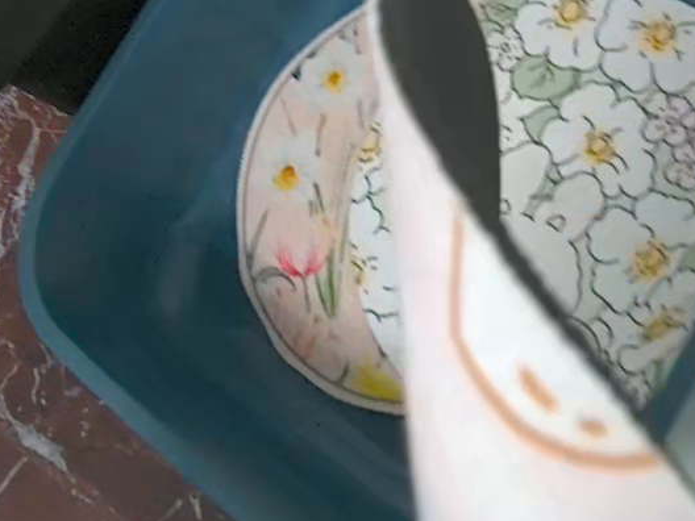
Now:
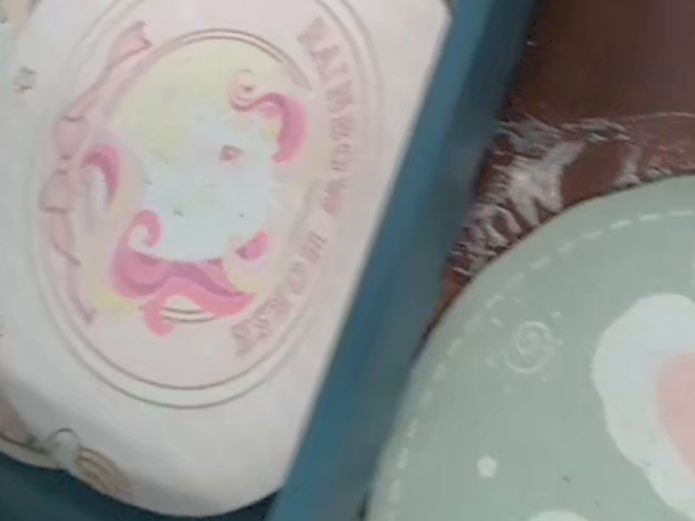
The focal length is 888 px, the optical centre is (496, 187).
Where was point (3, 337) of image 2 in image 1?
[325, 295]
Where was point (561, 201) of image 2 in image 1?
out of view
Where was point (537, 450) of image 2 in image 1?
out of view
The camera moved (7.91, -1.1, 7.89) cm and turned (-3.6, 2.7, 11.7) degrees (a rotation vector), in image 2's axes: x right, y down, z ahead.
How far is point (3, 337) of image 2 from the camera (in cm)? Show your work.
Match in image 1: (325, 295)
Lens distortion: small, but non-square pixels can throw off triangulation
Estimated depth ≈ 28.0 cm
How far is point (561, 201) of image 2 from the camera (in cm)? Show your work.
Match in image 1: out of view, so can't triangulate
Estimated depth ≈ 24.6 cm
